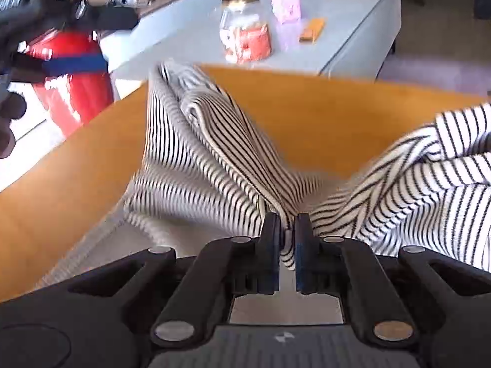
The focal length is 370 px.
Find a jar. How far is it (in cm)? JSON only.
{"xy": [245, 36], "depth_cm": 78.7}
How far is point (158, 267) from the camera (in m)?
0.081
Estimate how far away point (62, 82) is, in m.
0.912
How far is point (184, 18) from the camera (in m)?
2.564
